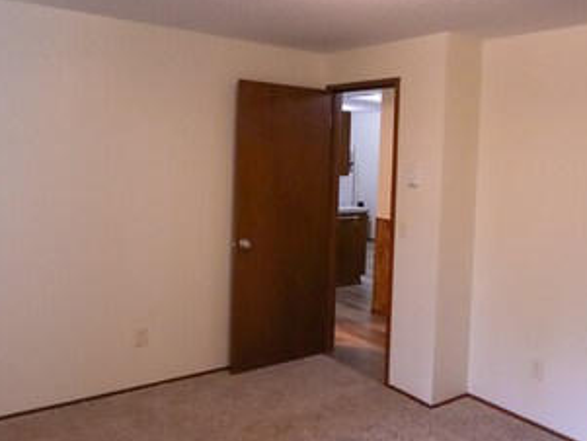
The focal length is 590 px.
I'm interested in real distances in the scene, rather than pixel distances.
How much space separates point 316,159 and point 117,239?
145 centimetres

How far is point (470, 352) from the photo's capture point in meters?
3.71

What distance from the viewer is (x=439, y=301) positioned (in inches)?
137

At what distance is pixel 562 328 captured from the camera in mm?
3085

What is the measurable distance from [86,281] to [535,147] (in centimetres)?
273

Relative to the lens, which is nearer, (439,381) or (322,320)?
(439,381)

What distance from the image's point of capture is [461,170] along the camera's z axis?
349cm

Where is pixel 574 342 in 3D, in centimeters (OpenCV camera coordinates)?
(152, 66, 303)

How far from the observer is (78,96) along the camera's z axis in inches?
142

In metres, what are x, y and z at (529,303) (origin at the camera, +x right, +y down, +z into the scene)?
(1.37, 0.48, 3.27)

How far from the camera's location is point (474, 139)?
3535mm

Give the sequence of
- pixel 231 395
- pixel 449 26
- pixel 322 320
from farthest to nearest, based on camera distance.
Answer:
1. pixel 322 320
2. pixel 231 395
3. pixel 449 26

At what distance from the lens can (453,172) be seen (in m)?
3.45

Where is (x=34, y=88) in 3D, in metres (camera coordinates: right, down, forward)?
(-1.37, -0.73, 3.48)

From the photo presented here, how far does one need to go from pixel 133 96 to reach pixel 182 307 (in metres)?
1.38

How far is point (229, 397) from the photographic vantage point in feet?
12.5

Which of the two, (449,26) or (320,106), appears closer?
(449,26)

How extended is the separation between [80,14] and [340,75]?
1702mm

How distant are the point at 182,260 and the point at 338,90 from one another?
1.62 metres

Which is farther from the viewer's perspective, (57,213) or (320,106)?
(320,106)

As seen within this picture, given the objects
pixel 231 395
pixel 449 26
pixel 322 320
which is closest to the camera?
pixel 449 26

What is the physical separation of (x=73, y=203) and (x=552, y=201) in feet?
8.95

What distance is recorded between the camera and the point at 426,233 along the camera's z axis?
353 cm
